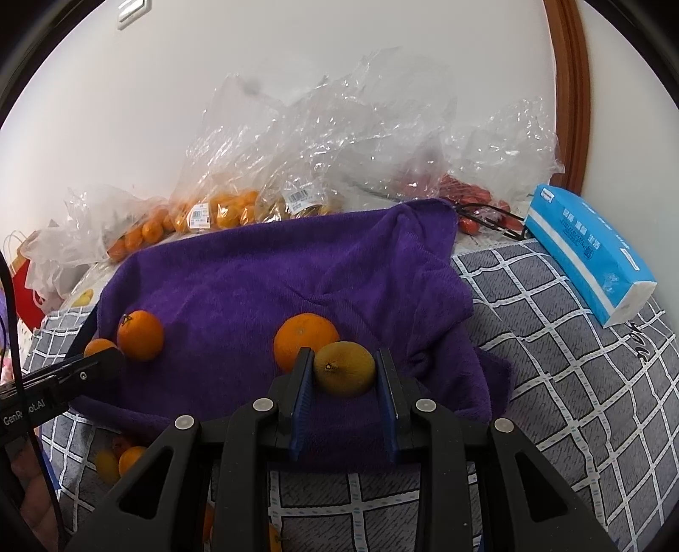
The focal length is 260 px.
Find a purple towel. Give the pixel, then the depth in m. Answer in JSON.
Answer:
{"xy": [263, 272], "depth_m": 0.232}

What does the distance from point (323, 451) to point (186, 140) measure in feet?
1.570

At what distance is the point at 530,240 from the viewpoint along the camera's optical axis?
0.756 ft

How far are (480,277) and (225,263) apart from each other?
24.9cm

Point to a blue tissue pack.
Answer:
[590, 255]

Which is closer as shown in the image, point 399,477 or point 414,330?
point 399,477

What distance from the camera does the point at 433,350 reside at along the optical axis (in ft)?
0.472

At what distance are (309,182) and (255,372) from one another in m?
0.218

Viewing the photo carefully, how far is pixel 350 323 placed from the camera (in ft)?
0.582

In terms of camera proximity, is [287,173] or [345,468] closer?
[345,468]

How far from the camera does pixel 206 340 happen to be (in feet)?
0.594

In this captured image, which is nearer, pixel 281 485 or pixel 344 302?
pixel 281 485

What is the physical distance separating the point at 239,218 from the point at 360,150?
180mm

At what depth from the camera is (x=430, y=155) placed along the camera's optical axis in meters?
0.240

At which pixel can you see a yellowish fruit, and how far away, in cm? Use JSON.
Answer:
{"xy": [345, 370], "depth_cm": 9.7}

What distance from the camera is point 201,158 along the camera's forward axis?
1.003 ft

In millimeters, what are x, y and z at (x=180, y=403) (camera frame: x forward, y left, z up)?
(140, 111, -77)

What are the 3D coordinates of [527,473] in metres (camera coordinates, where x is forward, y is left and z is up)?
(0.044, -0.049, -0.049)

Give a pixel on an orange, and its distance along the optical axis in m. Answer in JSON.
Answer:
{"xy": [304, 338], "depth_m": 0.142}

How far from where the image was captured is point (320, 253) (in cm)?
24.3

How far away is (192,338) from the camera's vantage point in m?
0.184
